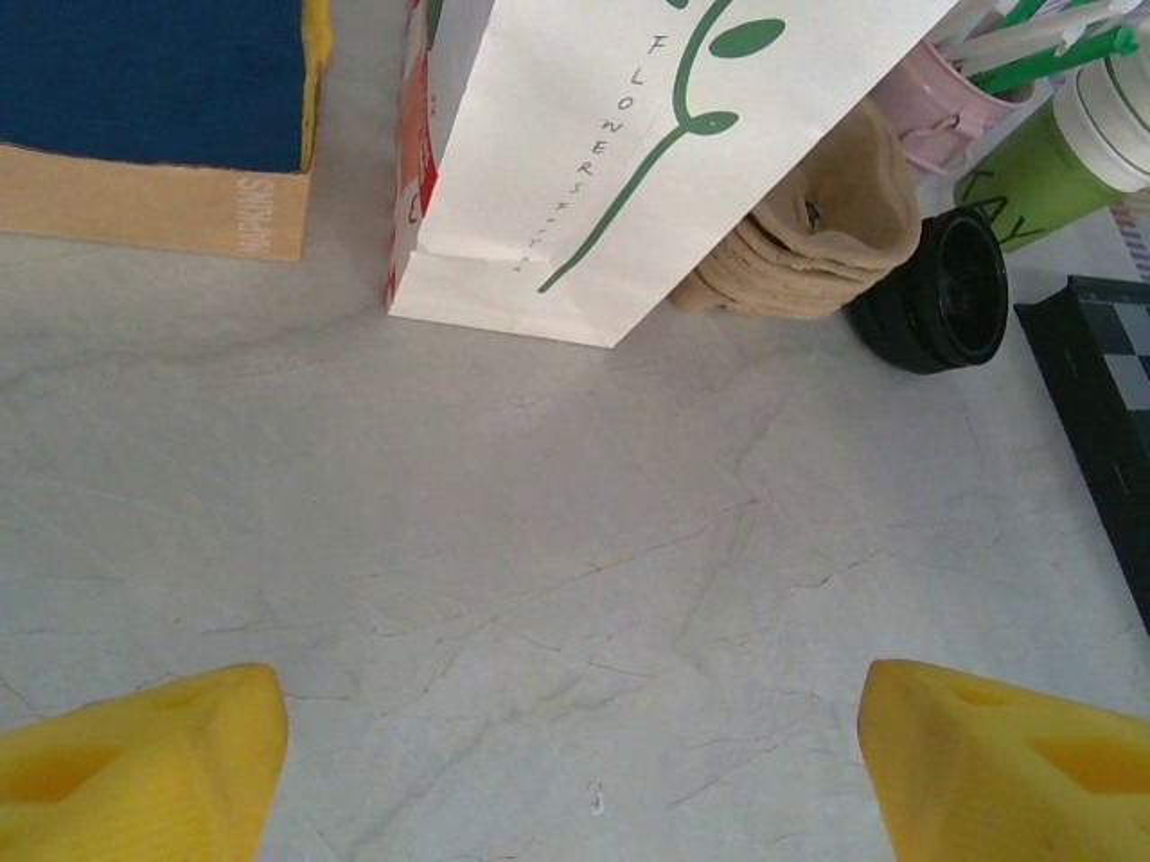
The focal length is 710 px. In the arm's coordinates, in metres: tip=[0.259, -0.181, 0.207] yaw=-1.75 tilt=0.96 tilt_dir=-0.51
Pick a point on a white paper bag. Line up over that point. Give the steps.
White paper bag: pixel (588, 142)
Going straight down, the gripper lands at: (347, 736)
Error right in the image ≈ 0.033 m
Error up in the image ≈ 0.166 m
Image right, in the arm's axes = (cos(yaw), sin(yaw)) = (cos(-1.75), sin(-1.75)) = (-0.178, -0.984)
Image up, in the arm's axes = (-sin(yaw), cos(yaw)) = (0.984, -0.178)
Move = error right · image right + error up · image up = 0.033 · (-0.178, -0.984) + 0.166 · (0.984, -0.178) = (0.157, -0.062) m
Target = tip + move = (0.259, -0.181) + (0.157, -0.062) = (0.416, -0.243) m
Length of the move = √(0.157² + (-0.062)²) = 0.169 m
Already lined up (within 0.02 m)? 0.169 ≥ 0.02, so no
